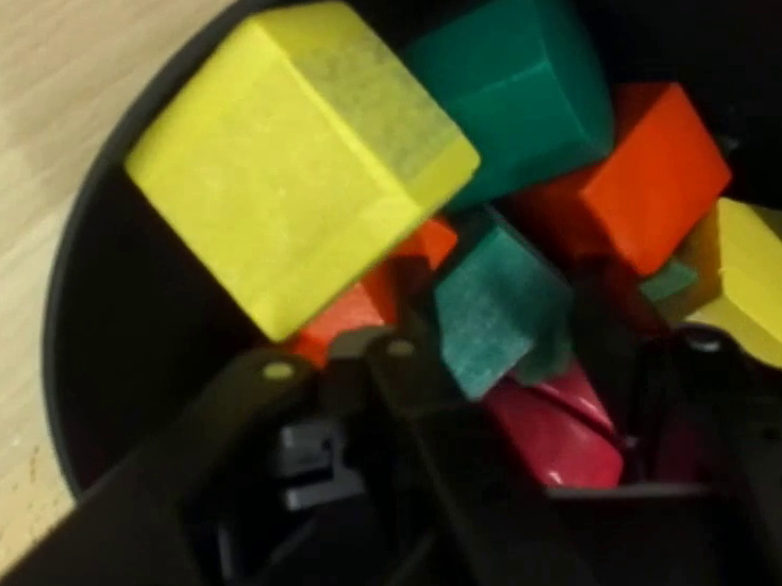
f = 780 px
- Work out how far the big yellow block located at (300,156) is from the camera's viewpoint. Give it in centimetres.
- The big yellow block located at (300,156) sits about 12.0 cm away.
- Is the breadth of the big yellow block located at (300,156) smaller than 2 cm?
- no
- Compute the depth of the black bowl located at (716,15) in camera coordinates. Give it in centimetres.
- 14.0 cm from the camera.
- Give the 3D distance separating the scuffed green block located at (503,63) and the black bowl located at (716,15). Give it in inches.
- About 1.6 in apart.
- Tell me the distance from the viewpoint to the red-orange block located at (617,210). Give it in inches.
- Maybe 5.9 in.
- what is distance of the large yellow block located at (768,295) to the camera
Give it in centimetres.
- 14.9 cm from the camera.
